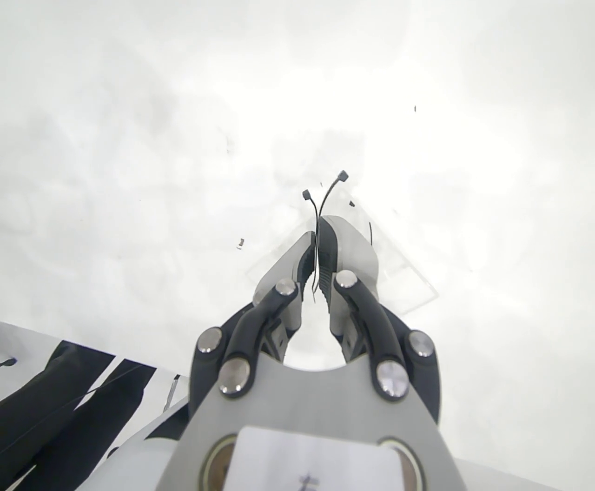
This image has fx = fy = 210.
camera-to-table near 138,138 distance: 16.8 cm
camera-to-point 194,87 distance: 15.0 cm
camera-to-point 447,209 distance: 14.9 cm
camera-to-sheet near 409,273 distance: 16.9 cm
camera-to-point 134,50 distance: 14.8 cm
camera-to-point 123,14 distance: 14.2 cm
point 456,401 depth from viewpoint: 20.3 cm
